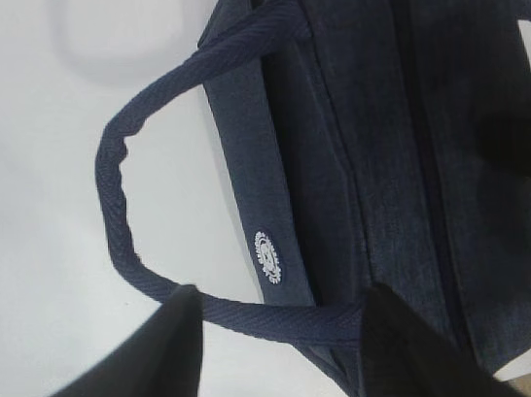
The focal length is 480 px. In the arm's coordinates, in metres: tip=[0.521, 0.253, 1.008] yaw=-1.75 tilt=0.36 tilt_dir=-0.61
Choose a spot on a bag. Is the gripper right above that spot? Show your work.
Bag: at (362, 90)
Spot straight below the gripper: (228, 226)
Offset right in the picture: about 0.032 m
Offset up in the picture: about 0.068 m
Picture right, in the arm's axes = (cos(yaw), sin(yaw)) = (cos(-1.75), sin(-1.75)) = (-0.178, -0.984)
Picture up, in the arm's axes = (-sin(yaw), cos(yaw)) = (0.984, -0.178)
Move = offset right * picture right + offset up * picture up = 0.032 * (-0.178, -0.984) + 0.068 * (0.984, -0.178) = (0.061, -0.044) m
Goal = tip + move = (0.521, 0.253) + (0.061, -0.044) = (0.582, 0.209) m
Length of the move = sqrt(0.061^2 + (-0.044)^2) = 0.075 m
Lined up (within 0.02 m)? 0.075 >= 0.02, so no
